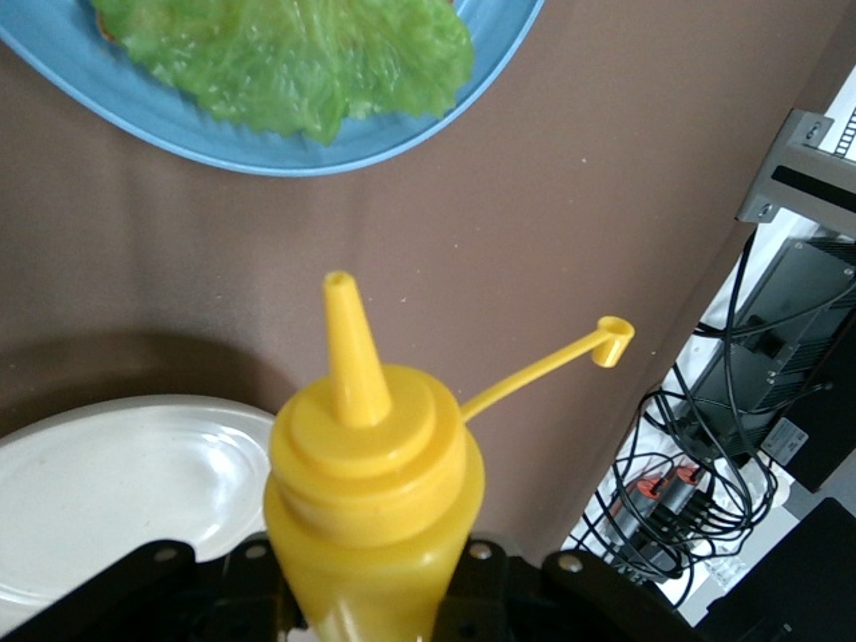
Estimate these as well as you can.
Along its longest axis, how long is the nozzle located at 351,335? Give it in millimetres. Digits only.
30
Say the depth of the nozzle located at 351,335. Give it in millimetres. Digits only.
96
